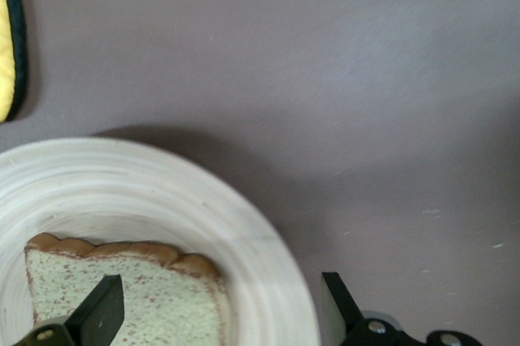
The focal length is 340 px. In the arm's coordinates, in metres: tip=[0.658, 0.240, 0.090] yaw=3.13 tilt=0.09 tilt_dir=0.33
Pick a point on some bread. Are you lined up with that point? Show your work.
Bread: at (139, 296)
Going straight down, the gripper lands at: (234, 234)
Gap right in the image ≈ -0.069 m
Gap up in the image ≈ -0.048 m
Image right, in the arm's axes = (cos(yaw), sin(yaw)) = (cos(3.13), sin(3.13)) = (-1.000, 0.012)
Image up, in the arm's axes = (-sin(yaw), cos(yaw)) = (-0.012, -1.000)
Move = gap right × image right + gap up × image up = -0.069 × (-1.000, 0.012) + (-0.048) × (-0.012, -1.000) = (0.070, 0.047) m
Goal = tip + move = (0.658, 0.240) + (0.070, 0.047) = (0.728, 0.287) m
Length of the move = √(0.070² + 0.047²) = 0.084 m
Lined up (within 0.02 m)? 0.084 ≥ 0.02, so no
